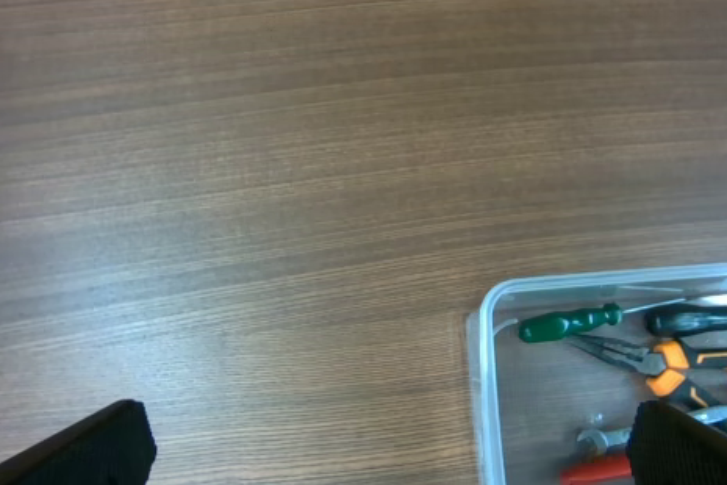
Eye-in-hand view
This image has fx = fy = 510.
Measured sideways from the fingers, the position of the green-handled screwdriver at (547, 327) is 103 millimetres right.
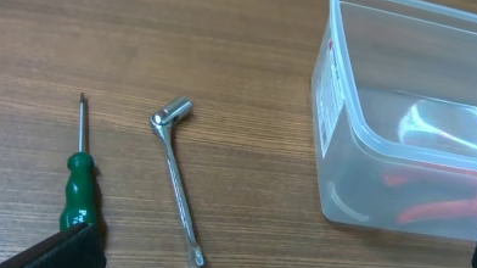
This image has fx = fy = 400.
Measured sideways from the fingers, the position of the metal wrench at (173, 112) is 90 millimetres left.
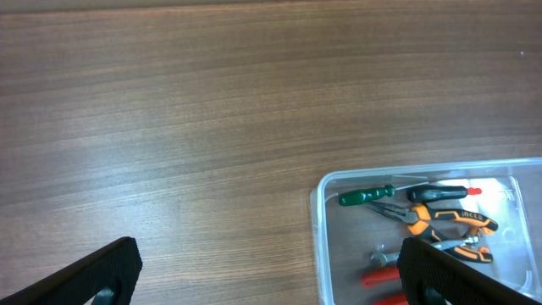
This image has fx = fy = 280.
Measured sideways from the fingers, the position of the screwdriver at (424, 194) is 192 millimetres right.
